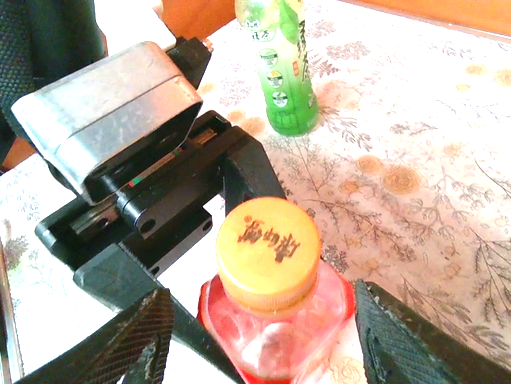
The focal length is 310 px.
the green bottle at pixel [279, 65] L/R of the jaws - Right
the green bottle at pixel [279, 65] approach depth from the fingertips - 11.2 in
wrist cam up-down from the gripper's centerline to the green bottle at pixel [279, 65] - 1.8 in up
